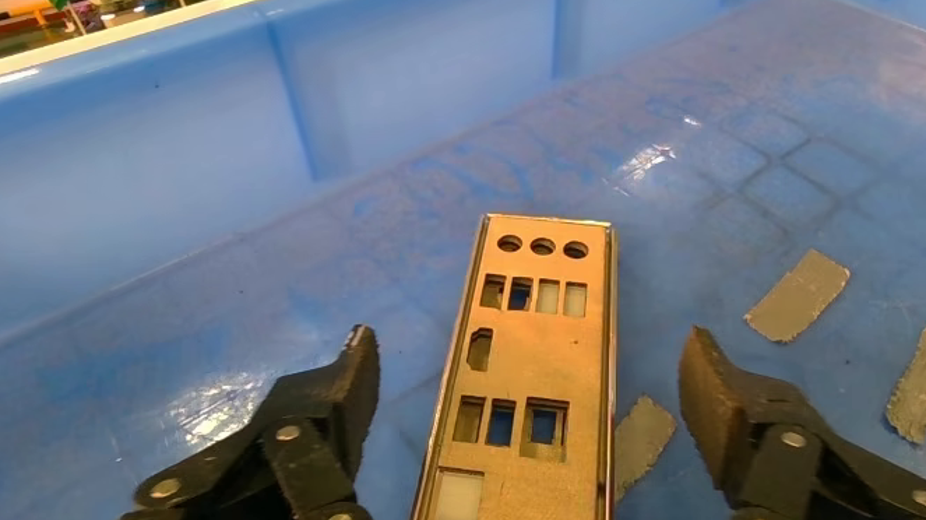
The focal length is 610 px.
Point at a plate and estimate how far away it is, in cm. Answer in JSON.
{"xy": [520, 475], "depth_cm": 15.6}
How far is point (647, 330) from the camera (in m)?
0.197
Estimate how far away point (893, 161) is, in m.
0.252
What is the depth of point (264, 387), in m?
0.184
